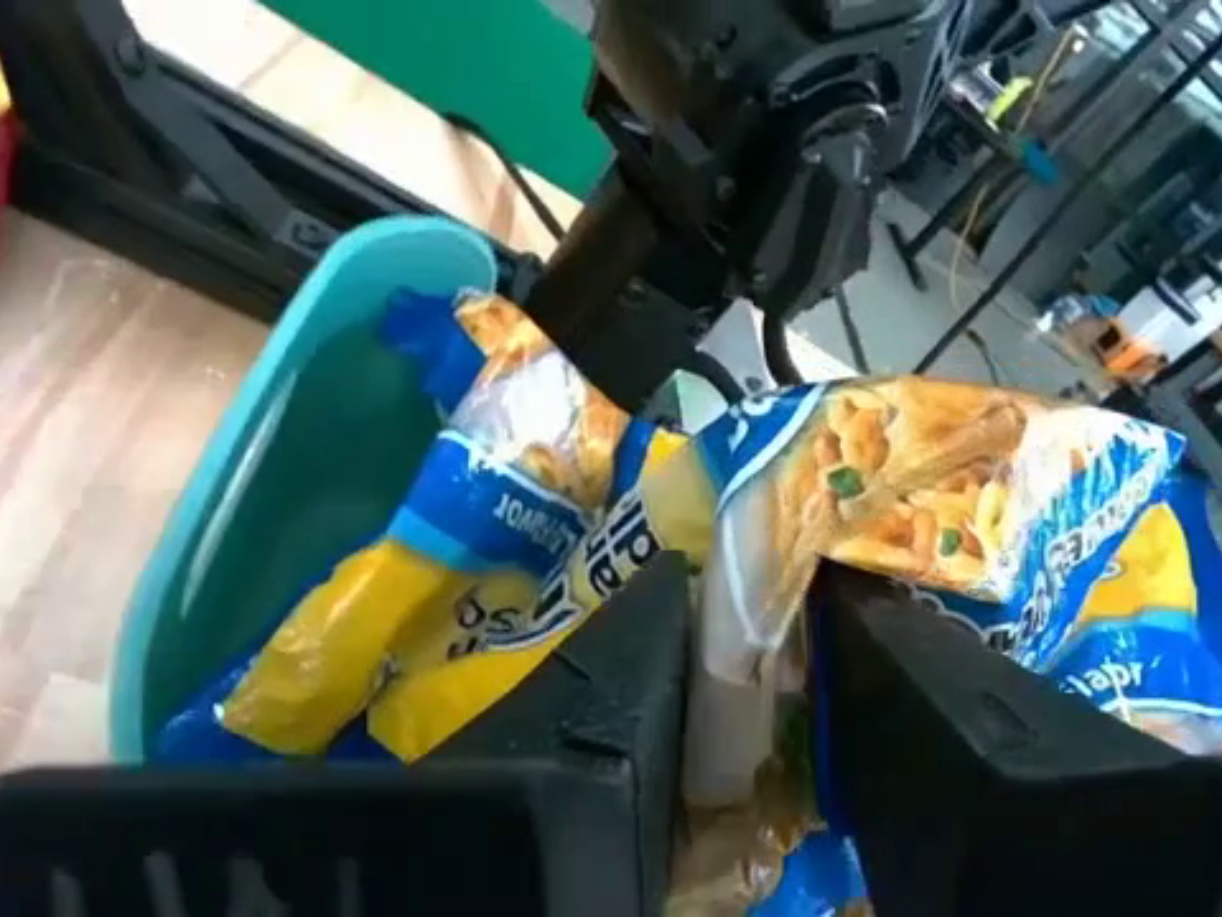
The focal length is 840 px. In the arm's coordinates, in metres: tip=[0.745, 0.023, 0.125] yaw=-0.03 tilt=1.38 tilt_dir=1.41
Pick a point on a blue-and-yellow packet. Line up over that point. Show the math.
Blue-and-yellow packet: at (999, 538)
Where the gripper would land: (770, 595)
Offset right in the picture ~ 0.017 m
Offset up in the picture ~ 0.001 m
Picture right, in the arm's axes = (cos(yaw), sin(yaw)) = (cos(-0.03), sin(-0.03)) = (1.000, -0.030)
Picture up, in the arm's axes = (-sin(yaw), cos(yaw)) = (0.030, 1.000)
Move = offset right * picture right + offset up * picture up = 0.017 * (1.000, -0.030) + 0.001 * (0.030, 1.000) = (0.017, 0.000) m
New position = tip + move = (0.745, 0.023) + (0.017, 0.000) = (0.762, 0.023) m
Length of the move = sqrt(0.017**2 + 0.000**2) = 0.017 m
Lined up to begin with (within 0.02 m)? 0.017 < 0.02, so yes
